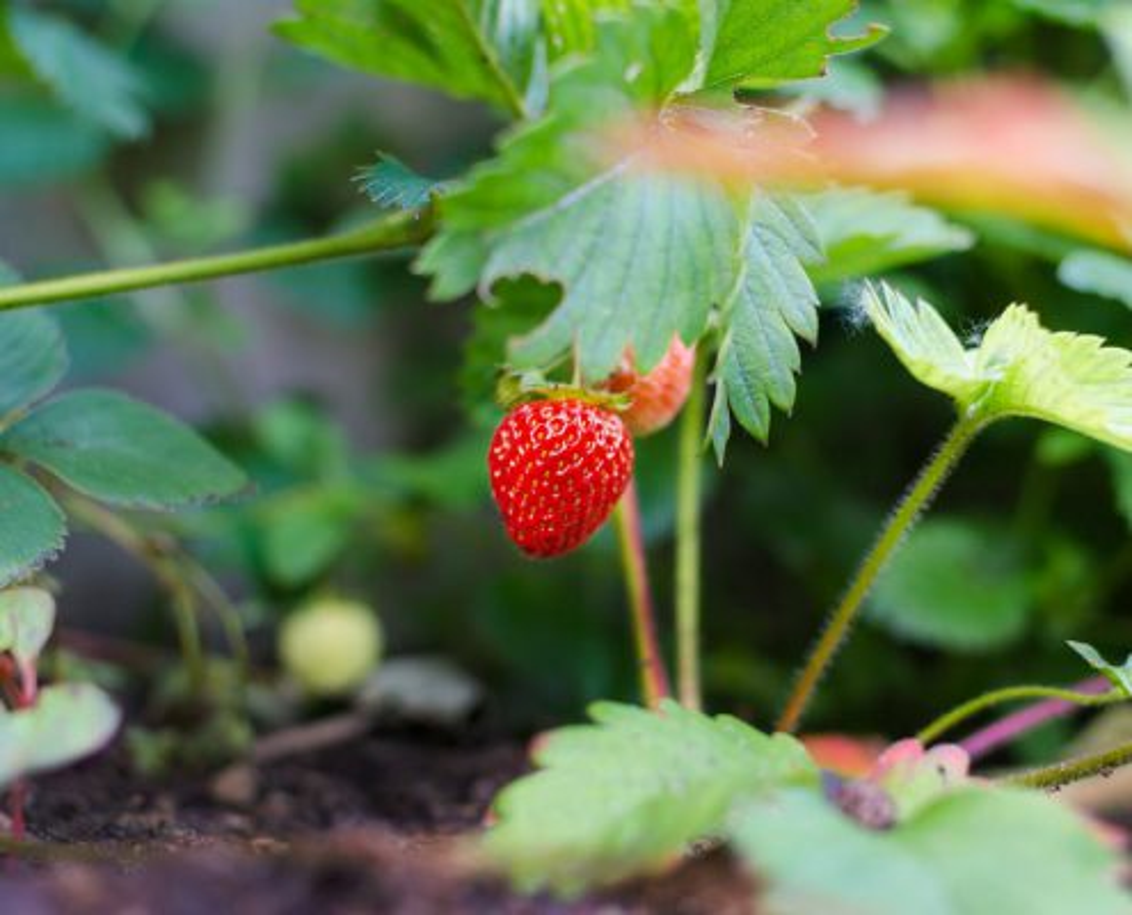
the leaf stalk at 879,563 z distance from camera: 38.9 cm.
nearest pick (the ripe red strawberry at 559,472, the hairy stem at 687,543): The ripe red strawberry.
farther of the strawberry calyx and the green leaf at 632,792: The strawberry calyx.
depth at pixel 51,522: 37.8 cm.
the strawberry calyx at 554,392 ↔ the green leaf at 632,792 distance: 8.5 cm.
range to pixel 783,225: 36.6 cm.
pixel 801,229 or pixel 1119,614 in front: Pixel 801,229.
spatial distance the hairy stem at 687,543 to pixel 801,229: 10.5 cm.
